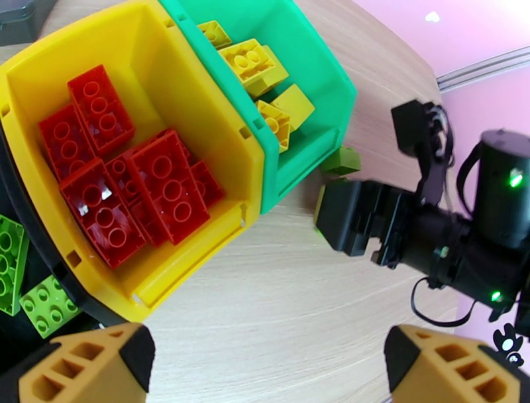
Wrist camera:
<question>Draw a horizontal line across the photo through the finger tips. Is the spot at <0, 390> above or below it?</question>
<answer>The spot at <0, 390> appears below the finger tips in the photo.</answer>
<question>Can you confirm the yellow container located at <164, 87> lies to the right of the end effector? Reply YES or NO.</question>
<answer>NO</answer>
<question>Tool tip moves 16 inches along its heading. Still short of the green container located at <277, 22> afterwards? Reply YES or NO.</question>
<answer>NO</answer>
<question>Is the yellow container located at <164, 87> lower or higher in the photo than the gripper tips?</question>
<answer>In the photo, the yellow container located at <164, 87> appears higher than the gripper tips.</answer>
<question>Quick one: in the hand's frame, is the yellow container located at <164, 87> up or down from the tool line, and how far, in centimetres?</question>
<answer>Move 7.9 centimetres up.</answer>
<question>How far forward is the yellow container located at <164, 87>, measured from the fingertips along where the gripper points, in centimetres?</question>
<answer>About 13.6 centimetres along the axis.</answer>
